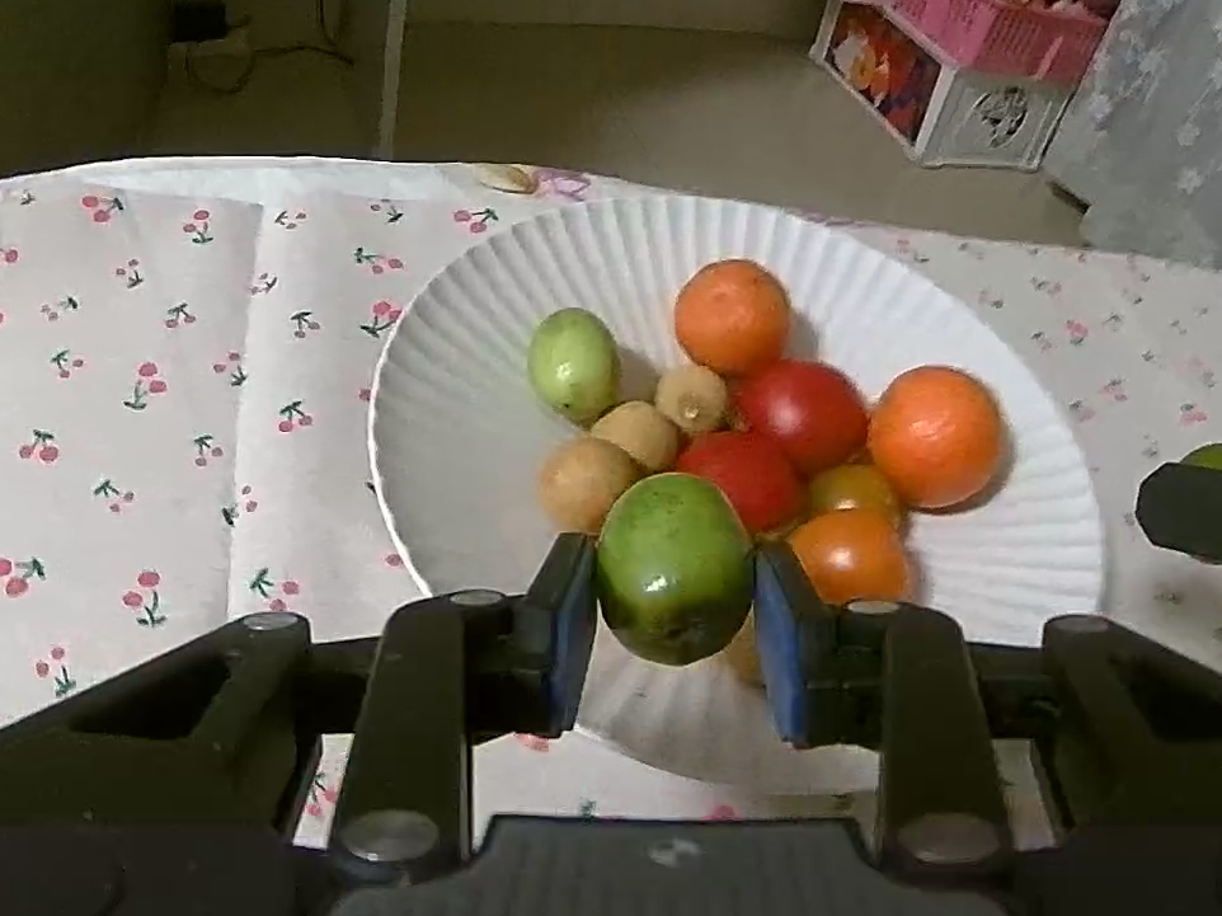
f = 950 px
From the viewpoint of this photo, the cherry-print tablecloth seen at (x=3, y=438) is 0.24 meters away.
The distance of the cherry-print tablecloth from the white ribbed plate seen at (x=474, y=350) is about 0.15 meters.
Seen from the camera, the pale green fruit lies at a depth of 0.26 meters.
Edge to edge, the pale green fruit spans 0.03 meters.
